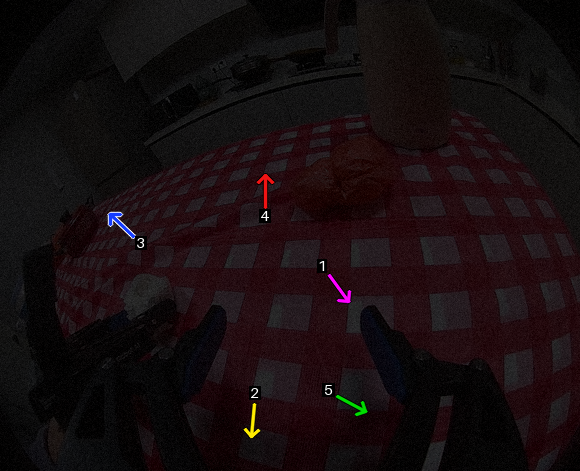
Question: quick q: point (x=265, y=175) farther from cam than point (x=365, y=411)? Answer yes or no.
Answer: yes

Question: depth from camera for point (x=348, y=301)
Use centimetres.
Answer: approx. 16.2 cm

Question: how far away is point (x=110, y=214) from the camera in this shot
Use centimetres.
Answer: approx. 49.9 cm

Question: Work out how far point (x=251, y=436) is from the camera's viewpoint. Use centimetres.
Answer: approx. 11.6 cm

